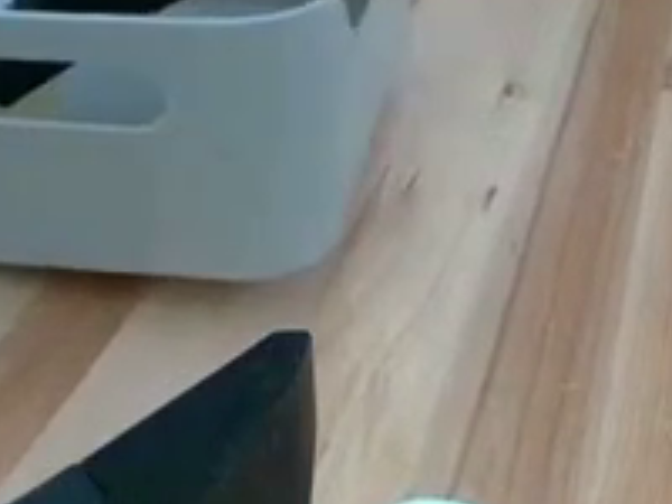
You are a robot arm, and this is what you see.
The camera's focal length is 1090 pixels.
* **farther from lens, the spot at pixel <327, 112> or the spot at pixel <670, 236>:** The spot at pixel <670, 236>.
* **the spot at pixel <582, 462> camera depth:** 0.283 m.
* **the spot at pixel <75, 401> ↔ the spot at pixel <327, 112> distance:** 0.099 m.
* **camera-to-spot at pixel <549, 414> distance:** 0.296 m.
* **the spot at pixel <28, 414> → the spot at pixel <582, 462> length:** 0.143 m.
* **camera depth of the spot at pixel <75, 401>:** 0.290 m.
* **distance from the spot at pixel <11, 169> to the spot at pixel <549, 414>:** 0.157 m.
